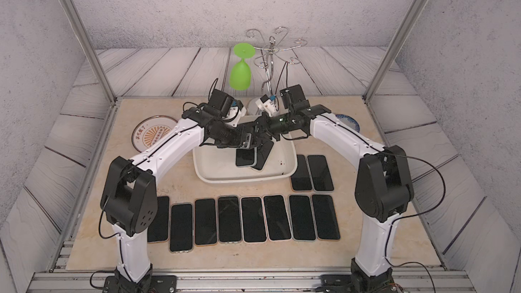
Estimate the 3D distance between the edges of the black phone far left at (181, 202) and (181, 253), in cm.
15.3
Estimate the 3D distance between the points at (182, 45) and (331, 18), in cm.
56.7
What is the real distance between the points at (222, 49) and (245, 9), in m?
0.180
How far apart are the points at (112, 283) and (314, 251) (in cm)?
58.8
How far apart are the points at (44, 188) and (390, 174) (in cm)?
92.6
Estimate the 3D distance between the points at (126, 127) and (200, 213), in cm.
50.2
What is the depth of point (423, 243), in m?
0.829
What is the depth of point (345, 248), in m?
0.825
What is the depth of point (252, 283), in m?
0.763
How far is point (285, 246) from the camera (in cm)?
82.8
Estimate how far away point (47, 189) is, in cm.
82.9
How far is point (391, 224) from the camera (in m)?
0.559
